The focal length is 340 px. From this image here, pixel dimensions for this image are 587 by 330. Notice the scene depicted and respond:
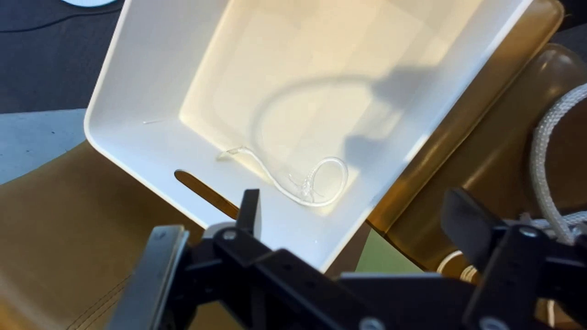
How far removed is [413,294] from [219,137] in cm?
42.6

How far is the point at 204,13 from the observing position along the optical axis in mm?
406

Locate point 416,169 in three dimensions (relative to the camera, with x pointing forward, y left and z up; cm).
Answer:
(42.9, -15.7, -0.6)

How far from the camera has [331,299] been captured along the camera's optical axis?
0.08m

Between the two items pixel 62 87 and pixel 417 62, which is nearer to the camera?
pixel 417 62

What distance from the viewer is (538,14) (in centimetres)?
35.8

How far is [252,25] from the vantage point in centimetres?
44.0

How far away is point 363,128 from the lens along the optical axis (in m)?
0.43

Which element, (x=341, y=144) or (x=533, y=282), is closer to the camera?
(x=533, y=282)

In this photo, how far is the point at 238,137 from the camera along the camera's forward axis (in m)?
0.48

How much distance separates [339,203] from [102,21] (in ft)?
4.24

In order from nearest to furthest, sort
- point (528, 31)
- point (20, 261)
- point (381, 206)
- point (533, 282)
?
point (533, 282) < point (20, 261) < point (528, 31) < point (381, 206)

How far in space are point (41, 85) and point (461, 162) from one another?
1.61 metres

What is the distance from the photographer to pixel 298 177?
0.47 metres

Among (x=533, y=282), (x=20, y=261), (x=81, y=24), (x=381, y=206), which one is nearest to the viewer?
(x=533, y=282)

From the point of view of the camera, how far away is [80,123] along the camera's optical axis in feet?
2.54

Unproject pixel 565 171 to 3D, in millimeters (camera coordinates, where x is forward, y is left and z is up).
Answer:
(398, -322, -7)

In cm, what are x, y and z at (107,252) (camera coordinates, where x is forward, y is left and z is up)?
(35.6, 19.6, -9.2)

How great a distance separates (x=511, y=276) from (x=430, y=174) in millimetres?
361

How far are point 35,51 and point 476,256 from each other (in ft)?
5.68

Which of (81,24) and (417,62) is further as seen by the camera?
(81,24)

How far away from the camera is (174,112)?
479 mm

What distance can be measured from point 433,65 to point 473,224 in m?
0.31
